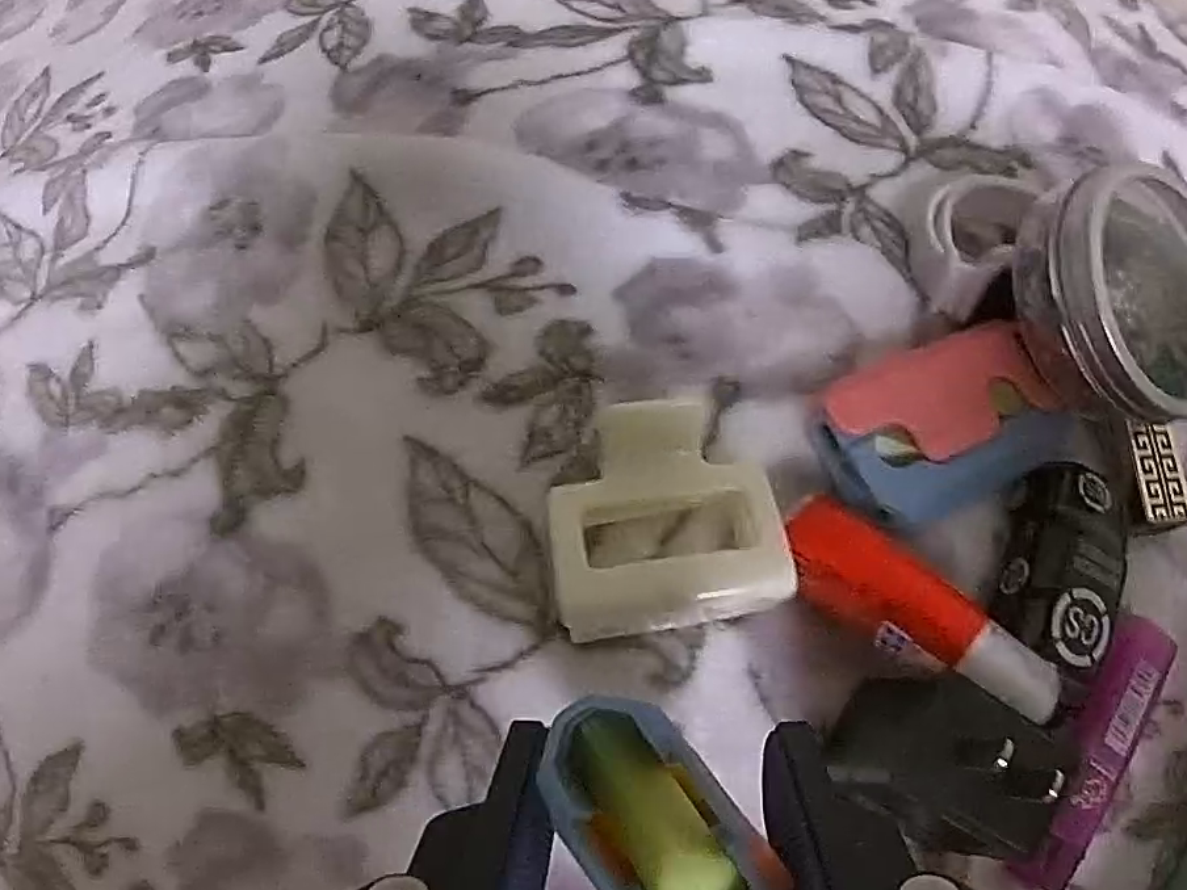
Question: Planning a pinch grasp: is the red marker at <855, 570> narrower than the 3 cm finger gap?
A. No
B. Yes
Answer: B.

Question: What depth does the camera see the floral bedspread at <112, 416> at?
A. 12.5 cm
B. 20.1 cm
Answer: B.

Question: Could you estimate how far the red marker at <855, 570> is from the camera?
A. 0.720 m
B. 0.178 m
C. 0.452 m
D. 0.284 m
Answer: B.

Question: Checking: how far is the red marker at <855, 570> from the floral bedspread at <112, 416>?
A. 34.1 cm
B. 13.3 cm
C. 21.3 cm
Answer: C.

